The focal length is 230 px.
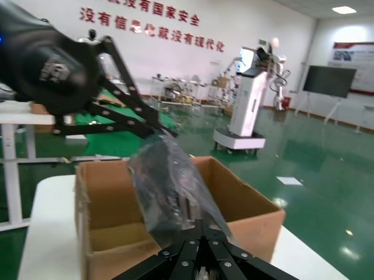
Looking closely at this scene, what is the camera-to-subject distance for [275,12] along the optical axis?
22.335ft

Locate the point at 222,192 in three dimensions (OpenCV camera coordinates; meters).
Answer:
(0.081, 0.120, 0.536)

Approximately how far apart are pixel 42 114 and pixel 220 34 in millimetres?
6209

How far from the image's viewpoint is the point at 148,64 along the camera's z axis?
6.052 meters

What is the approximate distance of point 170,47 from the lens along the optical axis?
6114mm

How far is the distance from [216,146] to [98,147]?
238.1 cm

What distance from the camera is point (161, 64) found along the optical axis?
6.173 m

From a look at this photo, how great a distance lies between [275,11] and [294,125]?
3.544 metres

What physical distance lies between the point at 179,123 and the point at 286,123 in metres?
3.299

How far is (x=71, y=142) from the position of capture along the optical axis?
2.773m

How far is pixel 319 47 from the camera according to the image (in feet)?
23.202

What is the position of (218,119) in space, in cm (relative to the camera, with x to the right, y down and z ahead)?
(72.9, -51.6, 546.9)

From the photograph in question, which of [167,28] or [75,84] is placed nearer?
[75,84]

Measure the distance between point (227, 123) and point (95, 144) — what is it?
4205 mm

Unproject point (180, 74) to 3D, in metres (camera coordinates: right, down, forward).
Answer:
(-0.206, -1.864, 6.406)

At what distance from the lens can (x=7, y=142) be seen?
3.888 feet

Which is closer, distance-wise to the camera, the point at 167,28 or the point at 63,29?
the point at 63,29

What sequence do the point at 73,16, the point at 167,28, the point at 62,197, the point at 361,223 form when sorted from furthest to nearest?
the point at 167,28 > the point at 73,16 > the point at 361,223 > the point at 62,197

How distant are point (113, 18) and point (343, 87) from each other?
20.729 feet

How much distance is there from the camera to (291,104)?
788.3 centimetres

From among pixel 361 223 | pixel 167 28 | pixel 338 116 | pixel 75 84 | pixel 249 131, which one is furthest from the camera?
pixel 338 116

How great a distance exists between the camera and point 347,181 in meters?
2.984

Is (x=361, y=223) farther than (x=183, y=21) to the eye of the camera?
No
